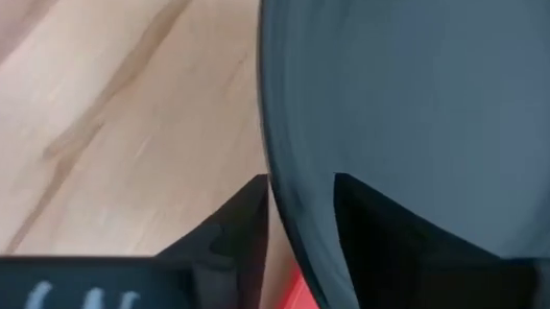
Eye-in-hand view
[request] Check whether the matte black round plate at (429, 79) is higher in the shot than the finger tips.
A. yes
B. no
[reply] A.
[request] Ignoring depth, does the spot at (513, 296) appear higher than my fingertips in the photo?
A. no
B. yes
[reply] A.
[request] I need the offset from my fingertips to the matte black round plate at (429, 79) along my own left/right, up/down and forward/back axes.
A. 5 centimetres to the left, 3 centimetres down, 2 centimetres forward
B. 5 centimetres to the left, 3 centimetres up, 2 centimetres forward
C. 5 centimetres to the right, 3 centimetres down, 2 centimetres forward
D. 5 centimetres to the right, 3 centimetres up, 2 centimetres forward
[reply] D.
